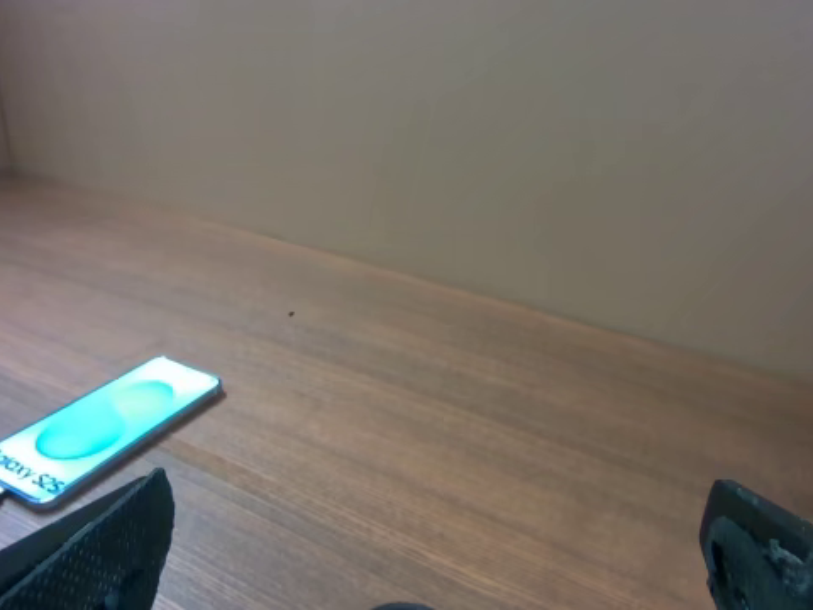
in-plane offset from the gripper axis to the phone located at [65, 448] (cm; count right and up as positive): -23, -15
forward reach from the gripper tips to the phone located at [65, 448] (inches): 8
